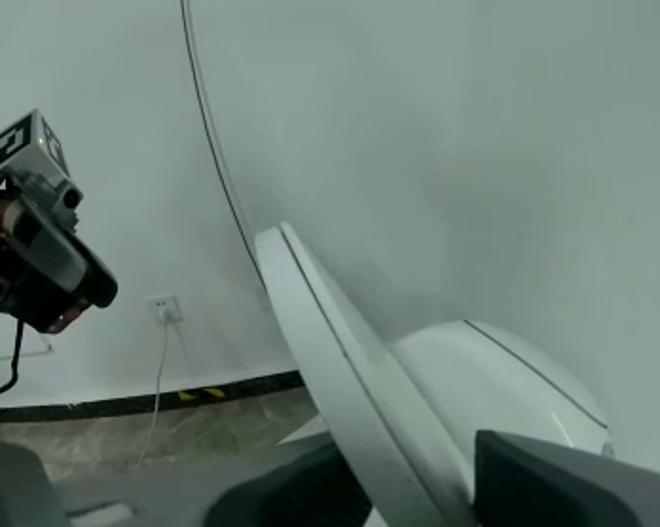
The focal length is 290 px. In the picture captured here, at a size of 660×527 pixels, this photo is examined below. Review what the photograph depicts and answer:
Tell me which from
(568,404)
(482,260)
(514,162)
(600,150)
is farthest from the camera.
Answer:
(482,260)

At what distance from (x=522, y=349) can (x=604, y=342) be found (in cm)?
26.2

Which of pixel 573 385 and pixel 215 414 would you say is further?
pixel 215 414

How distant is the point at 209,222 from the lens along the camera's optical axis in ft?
2.680

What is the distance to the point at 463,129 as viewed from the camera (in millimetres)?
775

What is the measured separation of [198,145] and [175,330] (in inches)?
22.30

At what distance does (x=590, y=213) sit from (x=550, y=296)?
0.212m

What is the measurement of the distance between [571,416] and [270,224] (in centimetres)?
82.0

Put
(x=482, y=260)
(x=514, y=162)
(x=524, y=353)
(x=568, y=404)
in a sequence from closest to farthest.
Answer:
(x=568, y=404) < (x=524, y=353) < (x=514, y=162) < (x=482, y=260)

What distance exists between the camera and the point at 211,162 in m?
0.754

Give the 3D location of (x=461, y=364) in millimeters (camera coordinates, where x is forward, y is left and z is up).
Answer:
(367, -186, -149)

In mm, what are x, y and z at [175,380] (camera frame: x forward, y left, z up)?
(1003, 582, -401)

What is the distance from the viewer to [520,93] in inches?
20.62

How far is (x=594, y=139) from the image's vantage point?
0.355 m

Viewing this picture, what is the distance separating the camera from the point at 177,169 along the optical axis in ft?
2.452

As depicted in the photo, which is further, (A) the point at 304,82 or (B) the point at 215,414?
(B) the point at 215,414

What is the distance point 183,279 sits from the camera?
34.20 inches

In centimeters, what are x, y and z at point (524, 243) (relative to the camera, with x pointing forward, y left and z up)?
(57.5, -45.6, 5.7)

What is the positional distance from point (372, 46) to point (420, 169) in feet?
1.235

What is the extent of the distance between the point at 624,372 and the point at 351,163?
32.86 inches

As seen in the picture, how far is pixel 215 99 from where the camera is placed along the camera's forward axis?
0.692 m

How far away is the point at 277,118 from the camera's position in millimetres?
733

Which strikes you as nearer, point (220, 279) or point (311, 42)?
point (311, 42)
